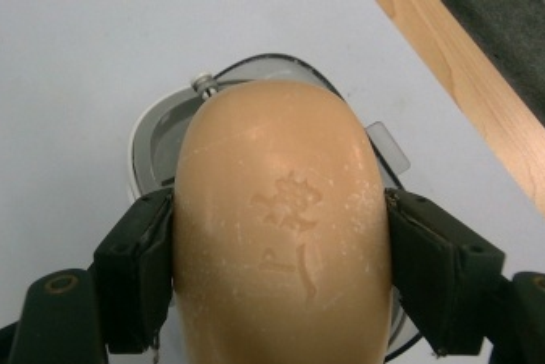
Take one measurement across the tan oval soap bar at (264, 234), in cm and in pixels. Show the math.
Real span ~ 5.2 cm
Edge pixels: (175, 234), (387, 234)
Apparent span = 387 - 175 = 212 px
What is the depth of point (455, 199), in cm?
19.1
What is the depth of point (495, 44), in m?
0.99
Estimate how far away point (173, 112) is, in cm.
13.7
